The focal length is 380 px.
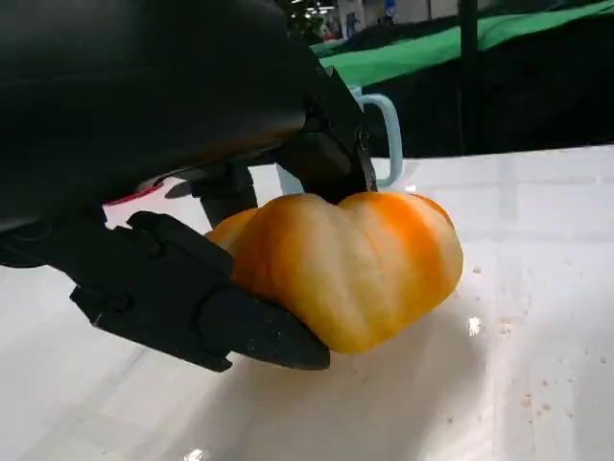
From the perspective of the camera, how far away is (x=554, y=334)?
0.531 feet

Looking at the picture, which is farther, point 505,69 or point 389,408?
point 505,69

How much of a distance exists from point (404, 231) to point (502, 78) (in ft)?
1.718

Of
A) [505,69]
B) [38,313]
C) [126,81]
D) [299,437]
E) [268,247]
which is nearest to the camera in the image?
[126,81]

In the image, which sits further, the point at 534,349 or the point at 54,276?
the point at 54,276

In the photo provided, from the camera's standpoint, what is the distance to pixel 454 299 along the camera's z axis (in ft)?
0.648

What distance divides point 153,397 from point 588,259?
235 millimetres

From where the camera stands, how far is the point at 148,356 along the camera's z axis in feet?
0.676

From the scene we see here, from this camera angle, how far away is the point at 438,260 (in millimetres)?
136

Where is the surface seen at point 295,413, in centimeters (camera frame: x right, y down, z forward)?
(-0.7, 7.4, 15.3)

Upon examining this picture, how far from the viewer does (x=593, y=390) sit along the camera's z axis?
135 mm

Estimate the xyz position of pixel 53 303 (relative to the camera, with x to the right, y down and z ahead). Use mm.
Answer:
(-200, 56, 289)

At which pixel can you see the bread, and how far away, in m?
[355,264], 0.119 m

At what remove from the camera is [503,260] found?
0.719ft

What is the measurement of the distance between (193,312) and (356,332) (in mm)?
55

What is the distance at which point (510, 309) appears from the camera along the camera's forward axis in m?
0.181

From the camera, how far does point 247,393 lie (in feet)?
0.551

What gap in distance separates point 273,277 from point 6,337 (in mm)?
251
